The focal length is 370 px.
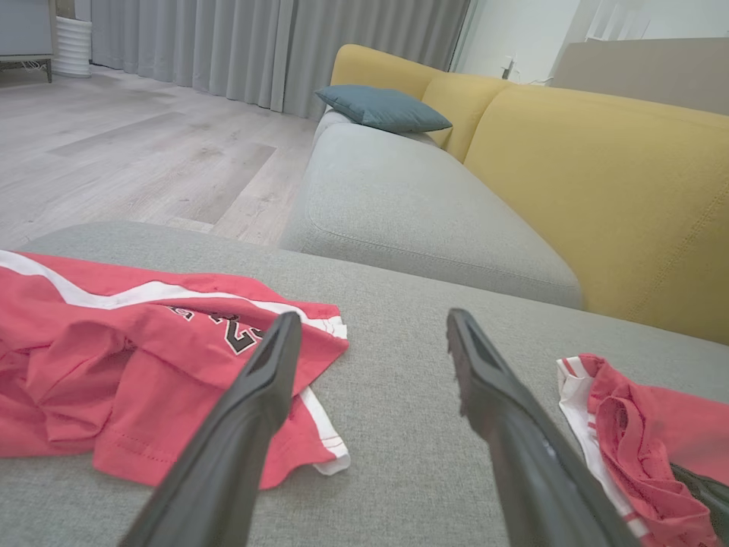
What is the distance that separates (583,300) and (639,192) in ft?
0.728

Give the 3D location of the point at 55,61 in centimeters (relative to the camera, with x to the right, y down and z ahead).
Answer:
(-204.7, -140.8, 244.2)

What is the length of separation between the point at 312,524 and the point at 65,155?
1.745m

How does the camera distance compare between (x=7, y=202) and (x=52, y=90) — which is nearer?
(x=7, y=202)

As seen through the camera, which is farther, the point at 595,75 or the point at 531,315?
the point at 595,75

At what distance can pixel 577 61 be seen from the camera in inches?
59.17

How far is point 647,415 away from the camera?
0.225 meters

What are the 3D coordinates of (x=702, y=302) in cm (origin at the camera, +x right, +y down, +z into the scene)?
(58.1, 4.9, 60.7)

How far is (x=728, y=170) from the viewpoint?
1.772ft

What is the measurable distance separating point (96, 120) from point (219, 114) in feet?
3.208

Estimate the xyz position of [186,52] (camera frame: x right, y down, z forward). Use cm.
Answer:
(-152.1, -188.7, 321.8)

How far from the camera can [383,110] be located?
1580 mm

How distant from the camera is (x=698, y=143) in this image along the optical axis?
59.3cm

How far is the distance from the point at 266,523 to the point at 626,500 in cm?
20.4

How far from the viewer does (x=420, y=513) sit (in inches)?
7.46

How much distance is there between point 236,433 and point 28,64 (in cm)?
350.1

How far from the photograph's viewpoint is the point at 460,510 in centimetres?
19.5

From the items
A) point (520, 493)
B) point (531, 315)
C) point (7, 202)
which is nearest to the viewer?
point (520, 493)

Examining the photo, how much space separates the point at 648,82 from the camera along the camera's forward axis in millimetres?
1108

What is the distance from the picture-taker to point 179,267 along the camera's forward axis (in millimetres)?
343

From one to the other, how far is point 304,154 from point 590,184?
1.824 metres

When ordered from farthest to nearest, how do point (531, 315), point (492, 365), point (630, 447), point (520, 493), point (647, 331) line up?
point (647, 331), point (531, 315), point (630, 447), point (492, 365), point (520, 493)

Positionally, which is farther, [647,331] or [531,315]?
[647,331]
